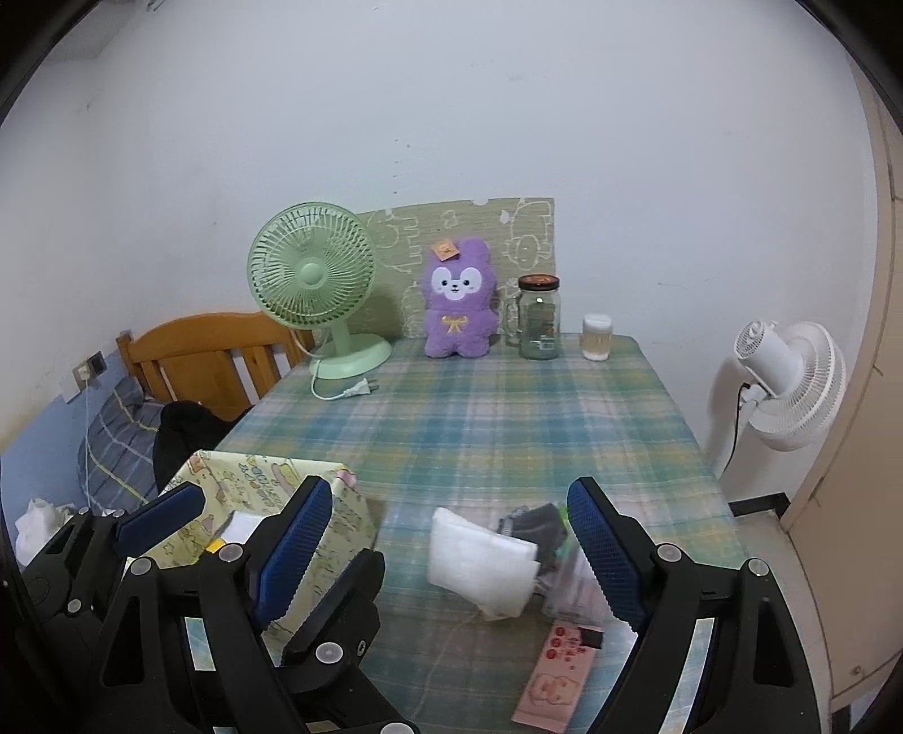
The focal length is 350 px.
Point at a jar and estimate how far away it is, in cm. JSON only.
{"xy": [537, 304], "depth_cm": 55.8}
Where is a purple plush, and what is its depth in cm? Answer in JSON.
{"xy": [456, 286], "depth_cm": 59.8}
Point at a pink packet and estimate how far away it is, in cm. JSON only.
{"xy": [559, 671], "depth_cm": 17.9}
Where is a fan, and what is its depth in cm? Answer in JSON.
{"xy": [311, 263], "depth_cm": 47.8}
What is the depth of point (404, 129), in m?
0.52
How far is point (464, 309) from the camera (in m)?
0.60
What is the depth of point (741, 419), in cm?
54.2
